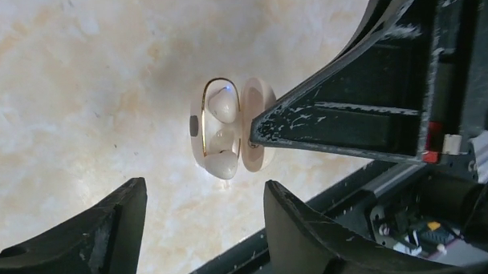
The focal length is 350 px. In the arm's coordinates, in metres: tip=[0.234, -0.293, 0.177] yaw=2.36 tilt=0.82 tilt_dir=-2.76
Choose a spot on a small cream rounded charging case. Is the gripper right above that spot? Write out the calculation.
Small cream rounded charging case: at (223, 112)
Going straight down, the gripper lands at: (127, 144)
Offset right in the image: about 0.028 m
Offset up in the image: about 0.031 m
Image right, in the arm's axes = (cos(yaw), sin(yaw)) = (cos(2.36), sin(2.36)) = (-0.710, 0.704)
Image up, in the arm's axes = (-sin(yaw), cos(yaw)) = (-0.704, -0.710)
Move = offset right * image right + offset up * image up = 0.028 * (-0.710, 0.704) + 0.031 * (-0.704, -0.710) = (-0.042, -0.002) m
Target = tip + move = (0.234, -0.293) + (-0.042, -0.002) = (0.192, -0.295) m
Distance to move = sqrt((-0.042)^2 + (-0.002)^2) = 0.042 m
Lined up (within 0.02 m)? 0.042 >= 0.02, so no
